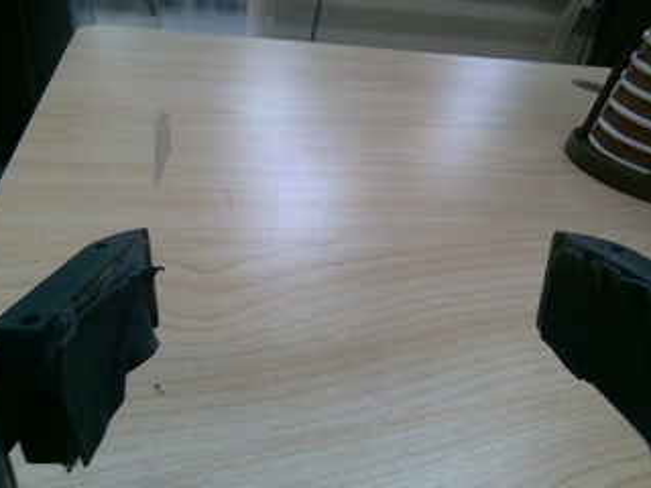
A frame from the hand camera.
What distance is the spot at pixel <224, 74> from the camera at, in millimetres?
Roughly 366 mm from the viewpoint.
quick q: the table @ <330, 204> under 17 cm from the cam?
Nope
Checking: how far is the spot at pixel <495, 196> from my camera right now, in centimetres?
It's 27.5 cm away.
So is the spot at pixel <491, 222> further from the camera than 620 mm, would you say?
Nope
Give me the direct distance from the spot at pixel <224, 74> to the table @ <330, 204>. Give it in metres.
They're about 0.197 m apart.
